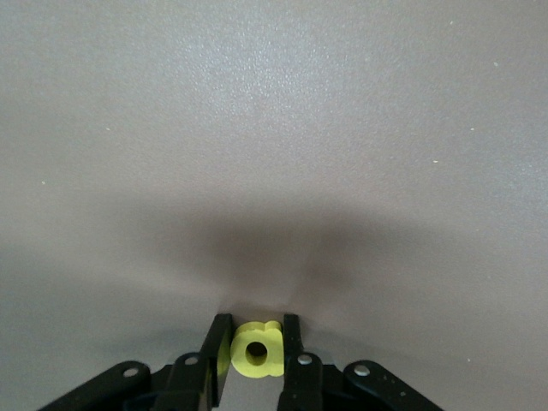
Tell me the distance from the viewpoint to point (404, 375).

16.1 centimeters

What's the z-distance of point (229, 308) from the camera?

15.5 centimeters

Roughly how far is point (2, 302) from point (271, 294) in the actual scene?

12.6 centimeters

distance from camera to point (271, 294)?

15.4 centimeters

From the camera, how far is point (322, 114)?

14.1 centimeters

